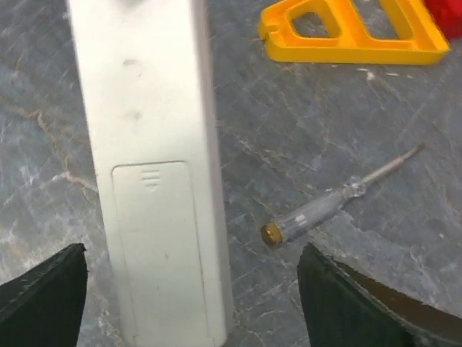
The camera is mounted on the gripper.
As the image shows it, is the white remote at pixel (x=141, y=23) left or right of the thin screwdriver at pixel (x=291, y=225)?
left
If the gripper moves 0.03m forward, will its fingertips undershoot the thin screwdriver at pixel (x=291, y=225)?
yes
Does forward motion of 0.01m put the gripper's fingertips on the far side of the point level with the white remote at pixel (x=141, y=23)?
no
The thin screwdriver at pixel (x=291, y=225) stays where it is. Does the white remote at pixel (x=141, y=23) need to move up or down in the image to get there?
down
